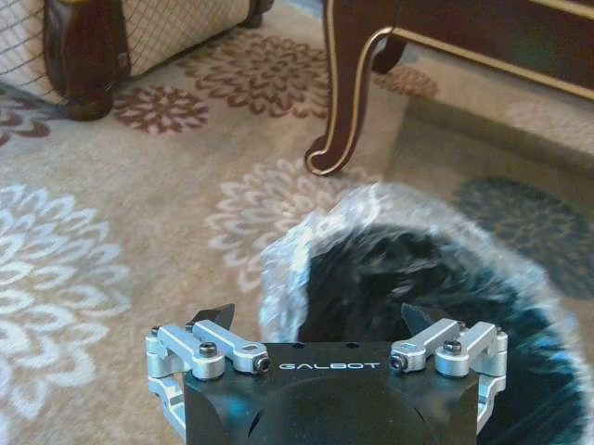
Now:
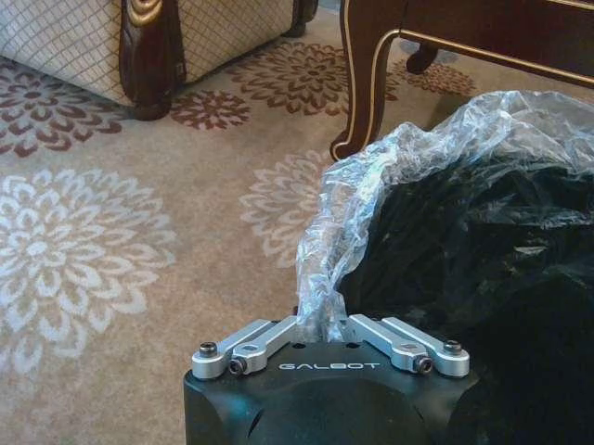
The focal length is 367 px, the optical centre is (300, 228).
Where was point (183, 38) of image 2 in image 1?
[126, 23]
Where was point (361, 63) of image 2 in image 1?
[345, 64]
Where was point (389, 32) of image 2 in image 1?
[379, 32]
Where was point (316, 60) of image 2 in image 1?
[276, 55]
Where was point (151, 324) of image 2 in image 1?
[103, 398]
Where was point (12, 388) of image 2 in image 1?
out of view
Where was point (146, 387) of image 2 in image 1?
out of view
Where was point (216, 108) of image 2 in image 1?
[168, 108]
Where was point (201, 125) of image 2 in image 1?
[152, 128]
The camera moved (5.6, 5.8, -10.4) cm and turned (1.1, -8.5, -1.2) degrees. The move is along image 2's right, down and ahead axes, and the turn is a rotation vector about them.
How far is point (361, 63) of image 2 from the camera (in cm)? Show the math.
Same point in image 1: (345, 64)
Lens distortion: small
Corrected for the turn = (345, 64) rotated by (-1.1, 8.5, 1.2) degrees = (405, 69)
Disparity in x = 405 - 361 = 44 px
Pixels from centre = 405 - 300 = 105 px
Depth = (focal length × move right - pixels from centre × move ahead) / disparity = (367 × 5.6 - 105 × (-10.4)) / 44 = (2055.2 - (-1092)) / 44 = 3147.2 / 44 = 71.5 cm
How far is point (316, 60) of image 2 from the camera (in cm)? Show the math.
Same point in image 1: (276, 55)
Lens distortion: small
Corrected for the turn = (276, 55) rotated by (-1.1, 8.5, 1.2) degrees = (334, 63)
Disparity in x = 334 - 316 = 18 px
Pixels from centre = 334 - 300 = 34 px
Depth = (focal length × move right - pixels from centre × move ahead) / disparity = (367 × 5.6 - 34 × (-10.4)) / 18 = (2055.2 - (-353.6)) / 18 = 2408.8 / 18 = 133.8 cm
